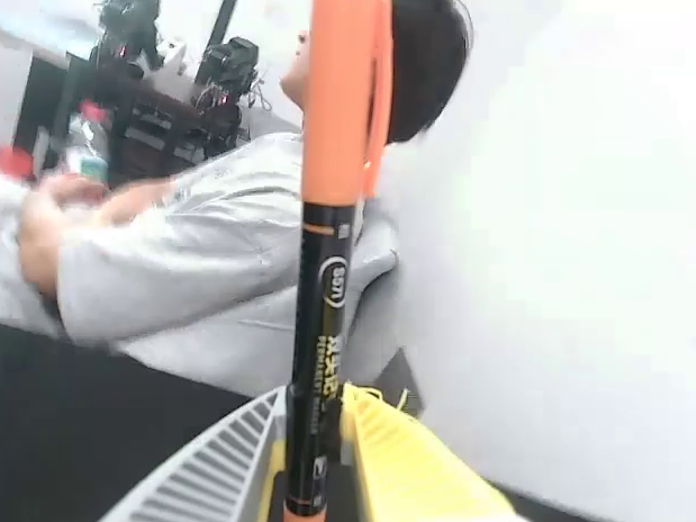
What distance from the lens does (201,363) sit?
519 millimetres

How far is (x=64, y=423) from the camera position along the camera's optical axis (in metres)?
0.368

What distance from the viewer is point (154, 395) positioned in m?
0.429

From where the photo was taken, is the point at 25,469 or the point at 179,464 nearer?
the point at 179,464

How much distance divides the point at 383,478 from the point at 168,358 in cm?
45.3

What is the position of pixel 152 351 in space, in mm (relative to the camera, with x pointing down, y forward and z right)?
(88, 495, -191)

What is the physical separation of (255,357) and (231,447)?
463 mm

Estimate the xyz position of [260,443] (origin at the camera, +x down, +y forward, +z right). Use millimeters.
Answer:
(35, 98, -17)

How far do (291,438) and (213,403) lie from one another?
0.360 m

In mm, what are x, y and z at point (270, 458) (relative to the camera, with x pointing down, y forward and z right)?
(40, 104, -16)

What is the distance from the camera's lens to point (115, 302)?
19.92 inches

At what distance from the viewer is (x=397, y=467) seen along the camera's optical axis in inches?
3.72

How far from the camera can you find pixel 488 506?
0.269 feet

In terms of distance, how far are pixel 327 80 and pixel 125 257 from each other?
1.616ft

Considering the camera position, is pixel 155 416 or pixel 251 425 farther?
pixel 155 416

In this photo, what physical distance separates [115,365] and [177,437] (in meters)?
0.084

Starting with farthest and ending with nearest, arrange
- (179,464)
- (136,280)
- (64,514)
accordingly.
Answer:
(136,280) → (64,514) → (179,464)

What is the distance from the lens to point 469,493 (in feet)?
0.281

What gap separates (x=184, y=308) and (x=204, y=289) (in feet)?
0.088

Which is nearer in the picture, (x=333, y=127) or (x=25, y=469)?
(x=333, y=127)

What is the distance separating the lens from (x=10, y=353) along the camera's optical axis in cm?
39.0

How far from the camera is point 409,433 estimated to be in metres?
0.106

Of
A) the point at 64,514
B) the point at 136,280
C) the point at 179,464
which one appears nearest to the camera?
the point at 179,464
